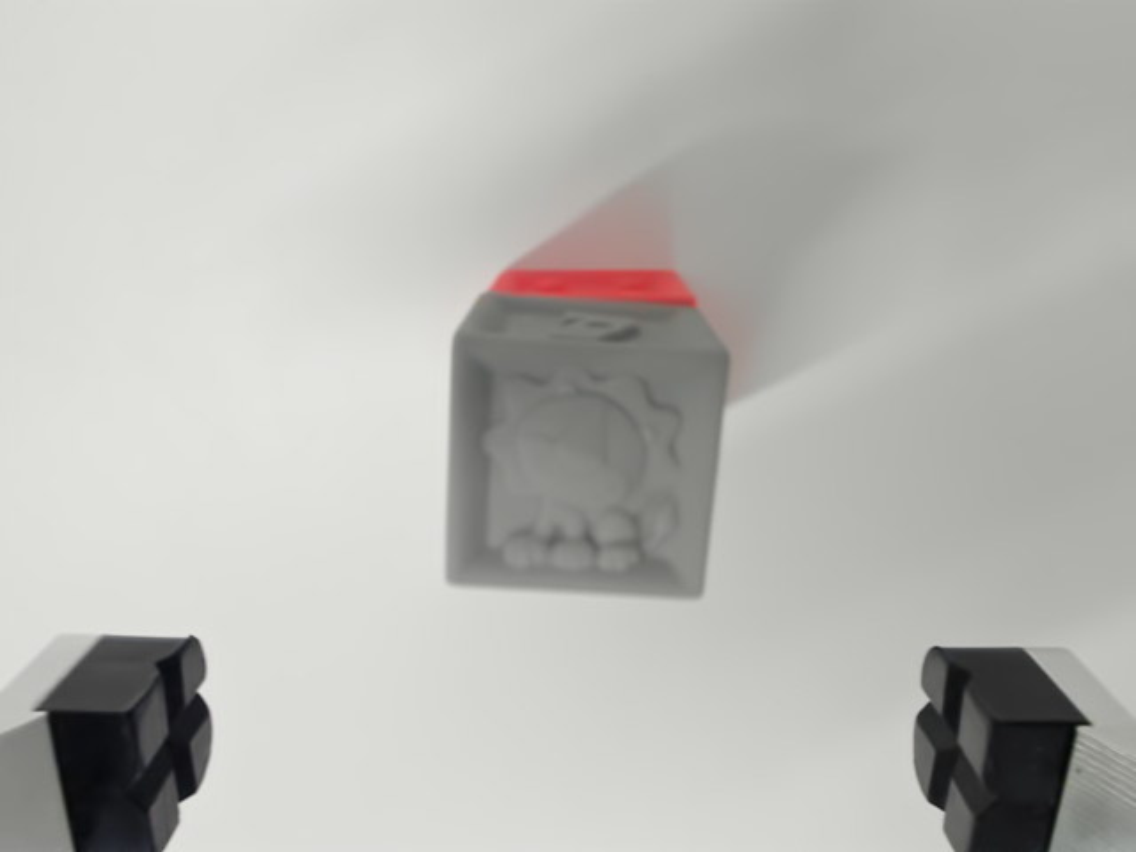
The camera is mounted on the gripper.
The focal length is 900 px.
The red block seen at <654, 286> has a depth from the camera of twenty-six centimetres.
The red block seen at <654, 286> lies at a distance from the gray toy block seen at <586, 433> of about nine centimetres.
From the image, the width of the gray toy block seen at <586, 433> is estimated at five centimetres.
